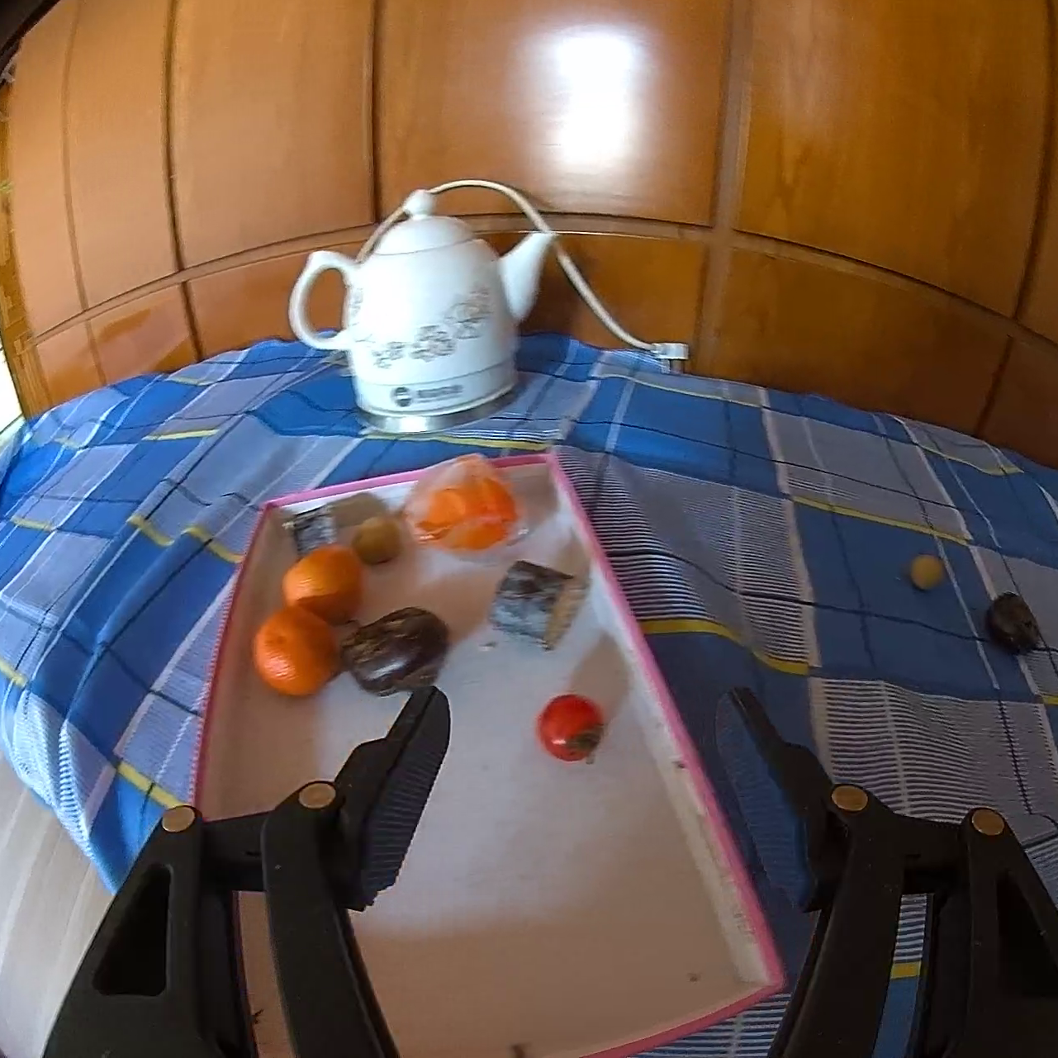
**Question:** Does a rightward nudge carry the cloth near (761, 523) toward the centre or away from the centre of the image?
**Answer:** away from the centre

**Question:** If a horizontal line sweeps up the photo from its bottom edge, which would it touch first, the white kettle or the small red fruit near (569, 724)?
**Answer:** the small red fruit

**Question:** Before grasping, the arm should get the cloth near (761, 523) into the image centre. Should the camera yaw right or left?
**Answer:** right

